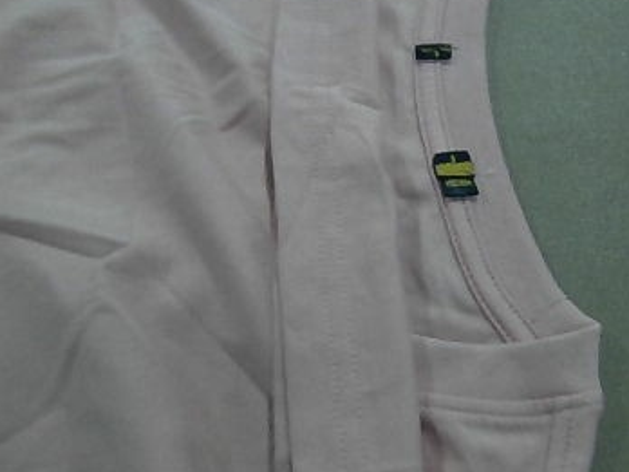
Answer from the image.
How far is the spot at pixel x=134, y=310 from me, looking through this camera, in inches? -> Its depth is about 10.0 inches.
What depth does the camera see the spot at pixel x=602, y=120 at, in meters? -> Roughly 0.267 meters.
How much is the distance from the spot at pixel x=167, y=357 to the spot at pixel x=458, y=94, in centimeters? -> That's roughly 12.6 centimeters.
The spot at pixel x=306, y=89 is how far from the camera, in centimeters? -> Close to 28.2 centimeters.
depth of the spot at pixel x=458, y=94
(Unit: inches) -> The spot at pixel x=458, y=94 sits about 10.9 inches away.
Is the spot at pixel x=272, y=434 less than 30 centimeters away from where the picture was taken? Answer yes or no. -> Yes
